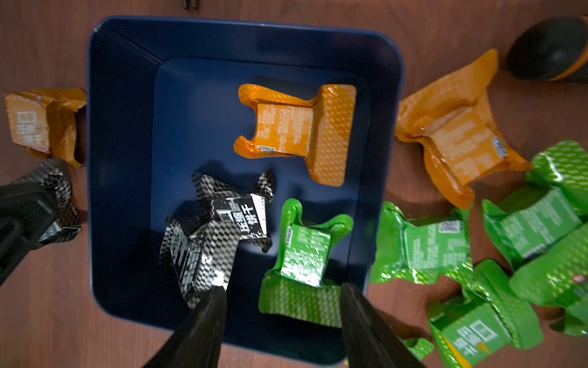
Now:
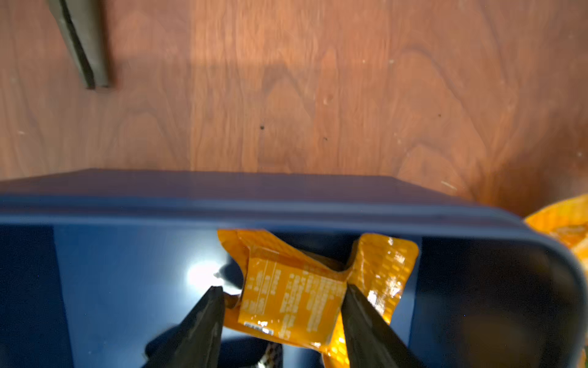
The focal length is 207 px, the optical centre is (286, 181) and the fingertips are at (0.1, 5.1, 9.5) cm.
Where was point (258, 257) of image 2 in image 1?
[262, 103]
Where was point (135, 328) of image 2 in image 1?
[189, 159]
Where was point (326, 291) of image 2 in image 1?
[302, 116]
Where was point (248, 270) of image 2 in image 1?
[258, 112]
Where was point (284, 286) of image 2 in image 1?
[278, 117]
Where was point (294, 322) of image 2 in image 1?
[286, 140]
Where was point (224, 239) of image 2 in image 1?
[242, 93]
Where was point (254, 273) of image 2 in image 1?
[261, 112]
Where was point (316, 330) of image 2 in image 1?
[299, 142]
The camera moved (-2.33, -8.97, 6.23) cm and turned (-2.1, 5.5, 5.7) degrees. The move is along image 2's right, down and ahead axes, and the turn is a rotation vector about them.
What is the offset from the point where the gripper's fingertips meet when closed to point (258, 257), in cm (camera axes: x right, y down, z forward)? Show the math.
Match in image 1: (262, 103)
Lens distortion: small, but non-square pixels can throw off triangulation
Estimated depth ≈ 8.1 cm
Right of the camera ≈ -1.1 cm
Down from the camera ≈ 2.8 cm
Offset = (right, down, depth) - fingertips = (-1.1, 2.8, 8.1) - (0.1, 5.1, 9.5) = (-1.2, -2.3, -1.4) cm
Between the fingers? no
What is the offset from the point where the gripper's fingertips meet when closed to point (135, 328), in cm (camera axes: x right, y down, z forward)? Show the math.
Match in image 1: (189, 159)
Lens distortion: small
With the camera's turn undone = (189, 159) rotated by (2.1, -5.5, -5.7) degrees = (161, 161)
Disparity in y = 161 - 328 = -167 px
Pixels from centre = 161 - 181 = -20 px
Depth = (focal length × move down - pixels from centre × move ahead) / disparity = (207 × (-8.97) - (-20) × 6.23) / (-167) = (-1856.79 - (-124.6)) / (-167) = -1732.19 / (-167) = 10.4 cm
Right of the camera ≈ -7.6 cm
Down from the camera ≈ 6.9 cm
Offset = (right, down, depth) - fingertips = (-7.6, 6.9, 10.4) - (0.1, 5.1, 9.5) = (-7.7, 1.8, 0.9) cm
Between the fingers? no
